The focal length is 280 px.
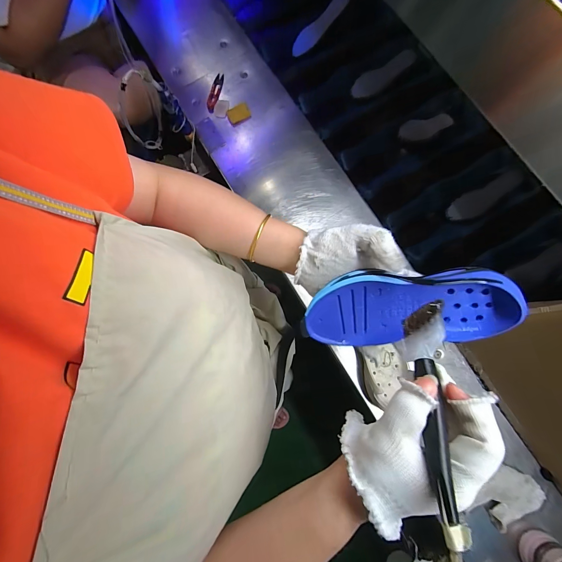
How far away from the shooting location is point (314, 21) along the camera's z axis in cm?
74.9

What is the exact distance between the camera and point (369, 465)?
0.657 ft

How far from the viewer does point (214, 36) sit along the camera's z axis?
0.73 metres

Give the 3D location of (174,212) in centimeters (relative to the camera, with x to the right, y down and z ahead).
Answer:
(-11.4, -7.4, 30.6)

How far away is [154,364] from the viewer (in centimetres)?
17.9

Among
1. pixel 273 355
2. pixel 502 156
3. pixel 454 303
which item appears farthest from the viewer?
pixel 502 156

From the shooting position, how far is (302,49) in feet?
2.53

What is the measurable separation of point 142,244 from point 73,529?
0.16m

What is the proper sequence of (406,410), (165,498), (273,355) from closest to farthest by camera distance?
(165,498) → (406,410) → (273,355)

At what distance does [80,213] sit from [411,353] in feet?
0.87

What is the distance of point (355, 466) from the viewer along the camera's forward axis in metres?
0.21

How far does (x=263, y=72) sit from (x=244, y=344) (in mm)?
723

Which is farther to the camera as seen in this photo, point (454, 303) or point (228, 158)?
point (228, 158)

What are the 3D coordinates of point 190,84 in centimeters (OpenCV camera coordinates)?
(-22.9, -49.9, 72.2)

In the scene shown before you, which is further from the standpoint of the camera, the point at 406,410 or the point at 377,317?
the point at 377,317

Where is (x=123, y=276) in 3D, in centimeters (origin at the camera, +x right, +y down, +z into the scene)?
(-10.0, -0.3, 18.1)

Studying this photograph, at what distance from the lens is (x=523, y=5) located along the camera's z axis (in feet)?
1.25

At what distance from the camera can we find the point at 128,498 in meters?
0.15

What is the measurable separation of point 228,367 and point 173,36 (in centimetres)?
89.3

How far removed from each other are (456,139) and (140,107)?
80.1 cm

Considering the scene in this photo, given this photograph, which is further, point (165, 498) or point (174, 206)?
point (174, 206)

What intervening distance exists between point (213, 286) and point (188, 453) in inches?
4.89

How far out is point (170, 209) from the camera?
1.000 feet
